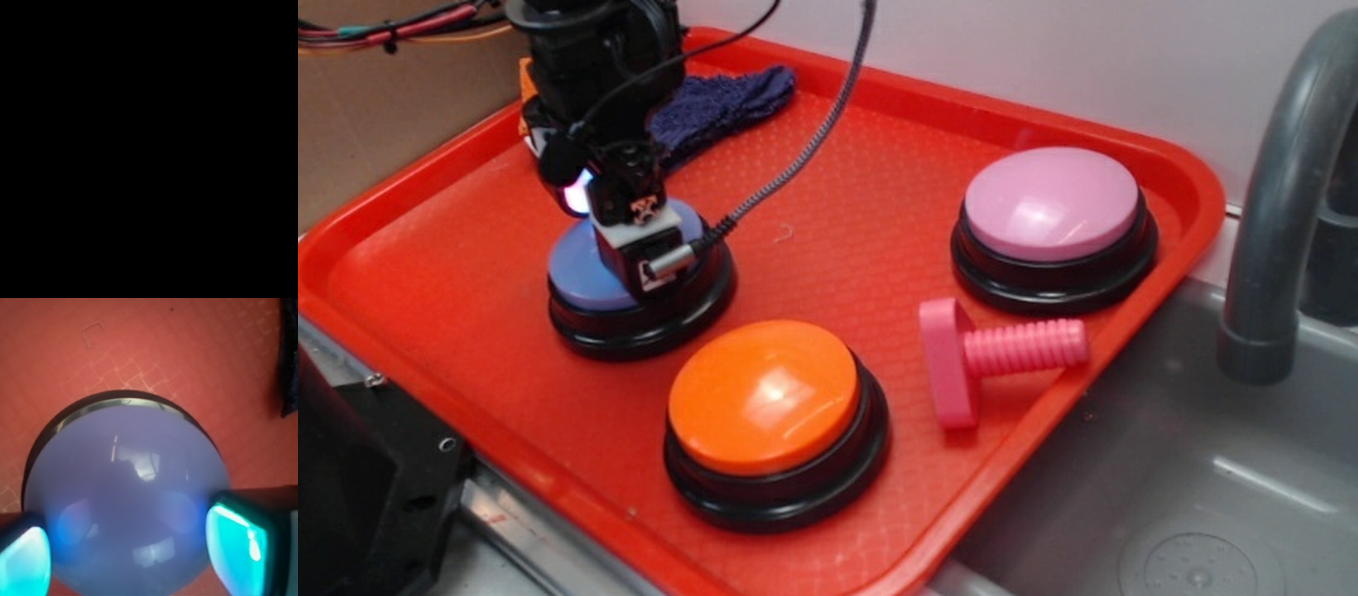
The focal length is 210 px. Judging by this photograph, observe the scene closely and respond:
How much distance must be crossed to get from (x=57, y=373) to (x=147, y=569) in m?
0.084

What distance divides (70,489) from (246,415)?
8.9cm

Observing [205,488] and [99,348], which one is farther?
[99,348]

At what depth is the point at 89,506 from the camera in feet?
0.198

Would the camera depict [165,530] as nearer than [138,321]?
Yes

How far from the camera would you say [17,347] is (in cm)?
8.1

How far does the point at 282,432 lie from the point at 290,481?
28 mm

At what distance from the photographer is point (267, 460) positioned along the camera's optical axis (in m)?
0.109

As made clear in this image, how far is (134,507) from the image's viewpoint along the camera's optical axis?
0.203 ft

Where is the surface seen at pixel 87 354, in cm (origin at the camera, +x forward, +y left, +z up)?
(8.7, 2.6, 4.1)

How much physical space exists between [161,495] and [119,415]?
0.027 metres

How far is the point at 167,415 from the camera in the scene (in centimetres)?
6.4

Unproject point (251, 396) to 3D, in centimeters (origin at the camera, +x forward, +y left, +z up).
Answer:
(10.4, -5.1, 2.5)

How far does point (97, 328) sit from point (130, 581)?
0.328 ft

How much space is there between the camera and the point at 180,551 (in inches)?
2.60

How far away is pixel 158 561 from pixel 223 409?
0.073 m

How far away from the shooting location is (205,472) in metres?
0.068

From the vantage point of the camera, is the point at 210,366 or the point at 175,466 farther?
the point at 210,366

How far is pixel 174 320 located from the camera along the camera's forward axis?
0.306ft

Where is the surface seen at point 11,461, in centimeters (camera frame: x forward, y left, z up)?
(8.4, 6.1, -0.6)

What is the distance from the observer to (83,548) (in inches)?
2.41
